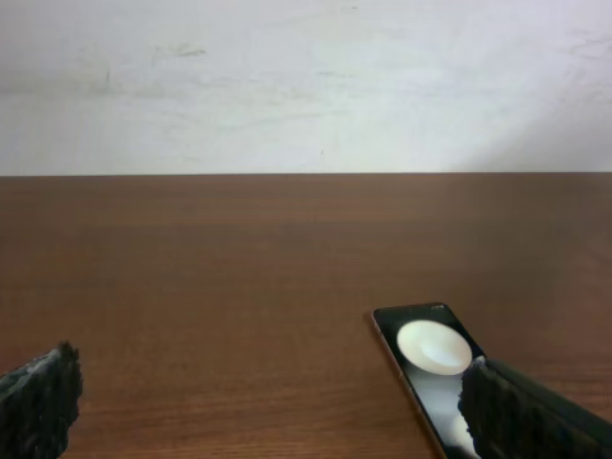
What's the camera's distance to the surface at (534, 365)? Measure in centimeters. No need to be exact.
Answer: The surface at (534, 365) sits about 33 cm away.
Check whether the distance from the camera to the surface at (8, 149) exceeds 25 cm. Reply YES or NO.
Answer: YES.
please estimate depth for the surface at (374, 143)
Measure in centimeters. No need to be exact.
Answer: About 62 cm.
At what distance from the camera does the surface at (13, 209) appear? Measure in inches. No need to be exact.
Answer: Around 19 in.
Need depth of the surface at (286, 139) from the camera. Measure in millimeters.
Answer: Estimated at 599 mm.
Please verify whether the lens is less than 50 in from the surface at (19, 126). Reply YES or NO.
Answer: YES.
